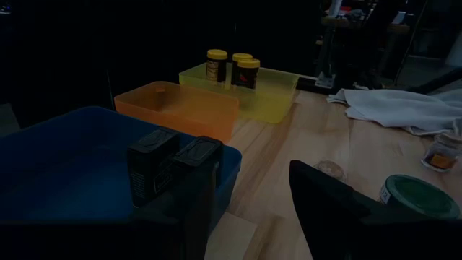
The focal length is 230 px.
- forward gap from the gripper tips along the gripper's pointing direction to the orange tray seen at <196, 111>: 14.4 inches
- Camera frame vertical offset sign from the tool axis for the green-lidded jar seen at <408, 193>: down
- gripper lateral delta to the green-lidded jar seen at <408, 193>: right: 4.9 inches
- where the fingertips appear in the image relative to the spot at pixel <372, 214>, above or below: above
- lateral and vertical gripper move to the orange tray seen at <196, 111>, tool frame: left: 3.4 inches, then down: 2.7 inches
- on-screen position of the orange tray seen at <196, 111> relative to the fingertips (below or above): above
